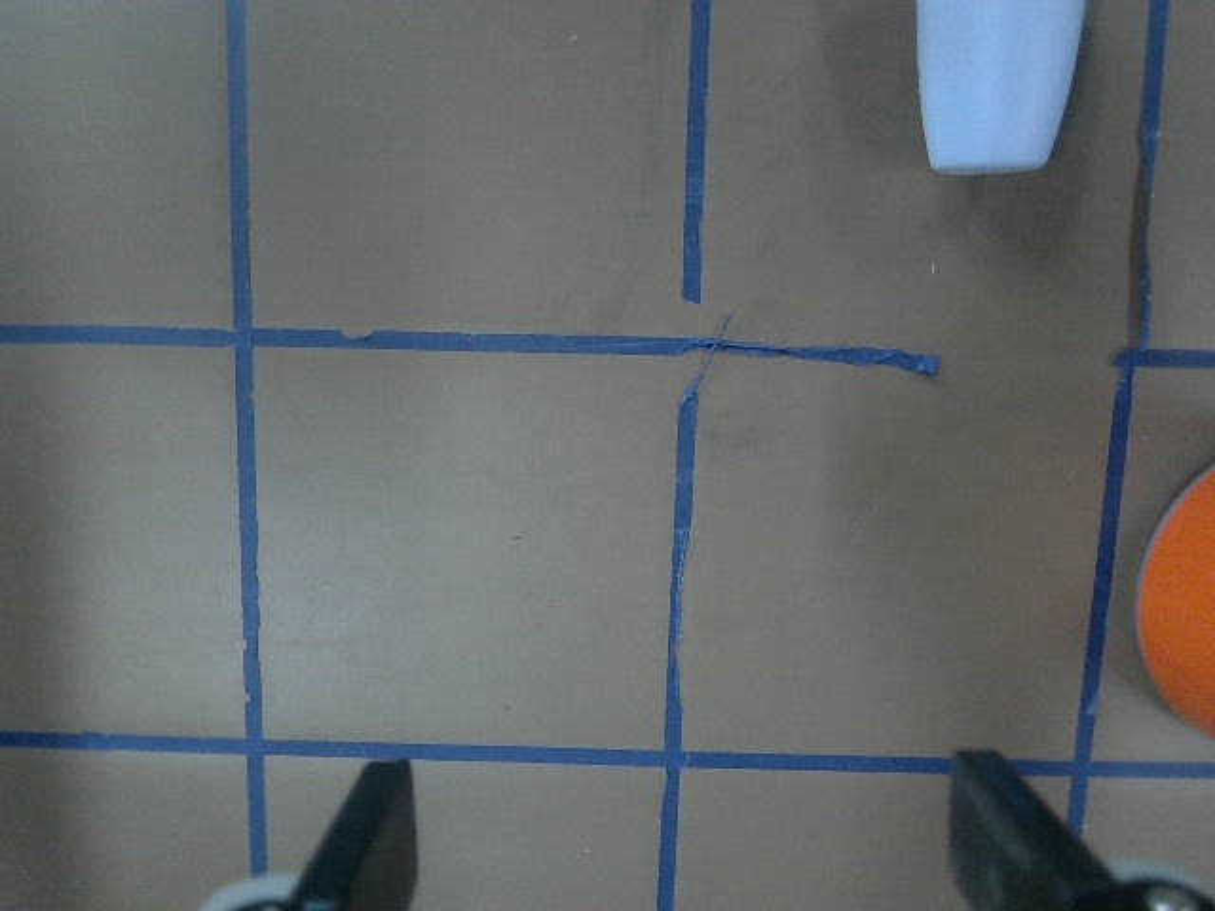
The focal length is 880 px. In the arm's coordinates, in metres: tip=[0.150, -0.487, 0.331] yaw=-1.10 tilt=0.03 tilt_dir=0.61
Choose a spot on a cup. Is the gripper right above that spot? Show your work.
Cup: pixel (997, 86)
Going straight down, the gripper lands at: (641, 517)
Gap right in the image ≈ 0.166 m
Gap up in the image ≈ 0.206 m
Image right, in the arm's axes = (cos(yaw), sin(yaw)) = (cos(-1.10), sin(-1.10)) = (0.454, -0.891)
Image up, in the arm's axes = (-sin(yaw), cos(yaw)) = (0.891, 0.454)
Move = gap right · image right + gap up · image up = 0.166 · (0.454, -0.891) + 0.206 · (0.891, 0.454) = (0.259, -0.054) m
Target = tip + move = (0.150, -0.487) + (0.259, -0.054) = (0.409, -0.541) m
Length of the move = √(0.259² + (-0.054)²) = 0.265 m
Lined up (within 0.02 m)? 0.265 ≥ 0.02, so no
